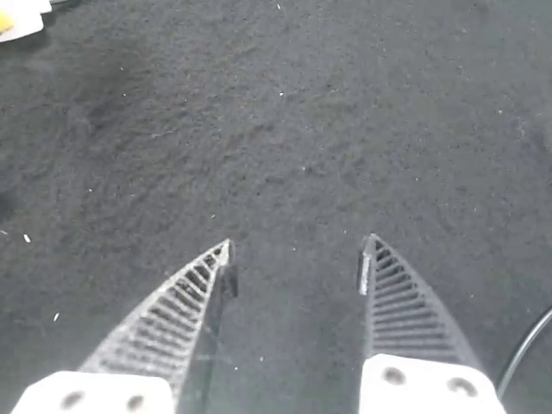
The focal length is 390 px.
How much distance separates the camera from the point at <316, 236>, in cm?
It's 18.4 cm away.

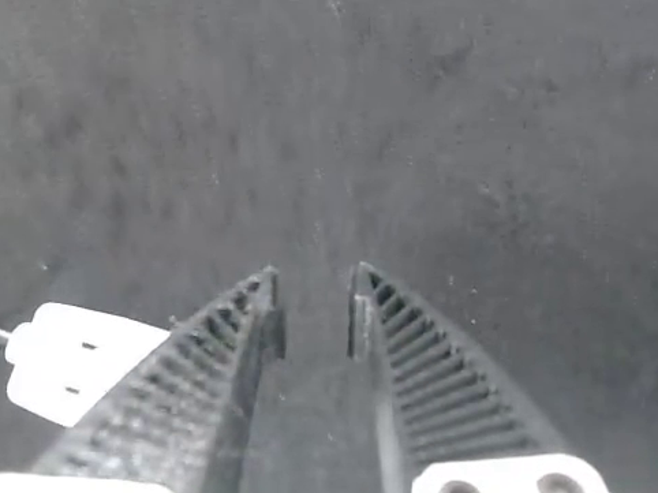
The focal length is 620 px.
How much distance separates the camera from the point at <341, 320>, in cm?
It's 17.7 cm away.

